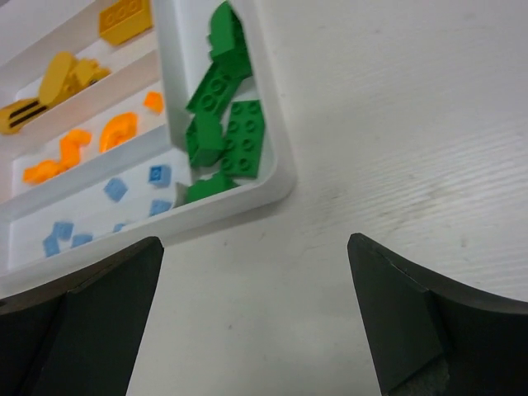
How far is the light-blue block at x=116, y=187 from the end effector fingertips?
~0.208 meters.
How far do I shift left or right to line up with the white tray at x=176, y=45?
Left: 0.080 meters.
